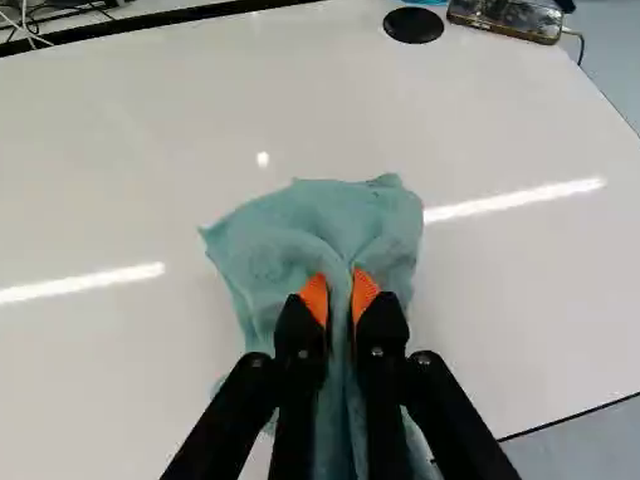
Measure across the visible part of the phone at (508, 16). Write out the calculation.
Actual size: about 16.1 cm
Edges: (450, 3), (560, 29)
Size in pixels = sqrt((560 - 450)^2 + (29 - 3)^2) = 113 px
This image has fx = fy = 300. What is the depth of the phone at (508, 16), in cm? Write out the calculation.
Depth = focal length * actual size / size in pixels = 300 * 16.1 / 113 = 42.7 cm
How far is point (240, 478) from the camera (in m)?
0.211
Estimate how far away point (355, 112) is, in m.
0.370
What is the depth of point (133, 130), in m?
0.356
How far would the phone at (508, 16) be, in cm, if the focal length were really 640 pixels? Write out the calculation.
Depth = focal length * actual size / size in pixels = 640 * 16.1 / 113 = 91.2 cm
